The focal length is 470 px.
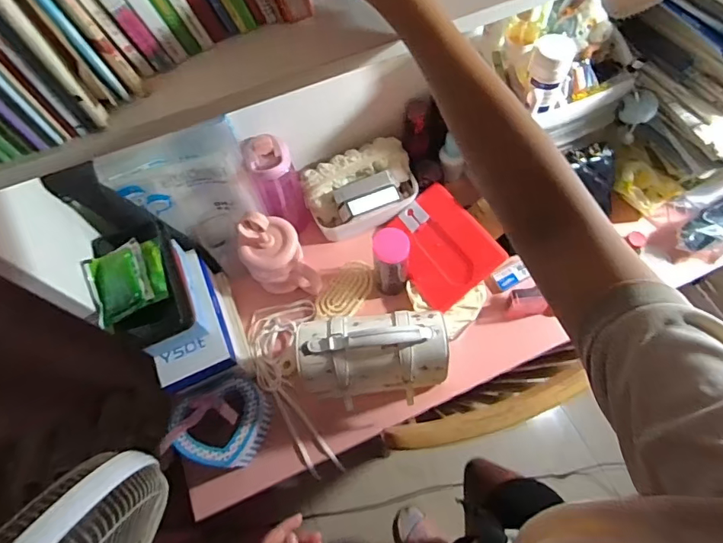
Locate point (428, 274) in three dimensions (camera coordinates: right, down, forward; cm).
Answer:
(11.5, 0.2, 79.2)

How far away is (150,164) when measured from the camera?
64.9 cm

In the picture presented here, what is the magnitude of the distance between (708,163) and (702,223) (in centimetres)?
10.1

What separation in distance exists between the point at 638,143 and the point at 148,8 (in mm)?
838

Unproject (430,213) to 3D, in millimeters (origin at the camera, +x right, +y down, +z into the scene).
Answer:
(123, -106, 823)

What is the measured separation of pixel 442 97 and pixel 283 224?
16.91 inches

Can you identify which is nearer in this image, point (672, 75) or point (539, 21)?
point (539, 21)

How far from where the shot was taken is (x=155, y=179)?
2.194 ft

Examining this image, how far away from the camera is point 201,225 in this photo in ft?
2.492

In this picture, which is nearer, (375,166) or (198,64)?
(198,64)

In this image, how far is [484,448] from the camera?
1313mm

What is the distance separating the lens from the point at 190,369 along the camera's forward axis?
66.1 cm

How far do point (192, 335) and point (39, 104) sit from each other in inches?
15.51

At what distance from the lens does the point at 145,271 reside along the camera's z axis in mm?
577

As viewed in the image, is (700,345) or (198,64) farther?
(198,64)

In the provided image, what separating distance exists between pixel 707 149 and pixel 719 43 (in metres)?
0.154

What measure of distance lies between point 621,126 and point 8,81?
2.717 ft

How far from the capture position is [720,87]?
685 mm

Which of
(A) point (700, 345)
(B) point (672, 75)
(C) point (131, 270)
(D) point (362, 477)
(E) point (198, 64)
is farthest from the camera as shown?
(D) point (362, 477)

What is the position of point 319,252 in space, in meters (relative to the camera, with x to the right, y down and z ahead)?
(-0.075, -0.038, 0.843)

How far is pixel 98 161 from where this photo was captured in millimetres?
609

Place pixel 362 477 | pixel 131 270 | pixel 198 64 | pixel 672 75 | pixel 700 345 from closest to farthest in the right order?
1. pixel 700 345
2. pixel 198 64
3. pixel 131 270
4. pixel 672 75
5. pixel 362 477

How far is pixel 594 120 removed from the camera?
76.9 centimetres
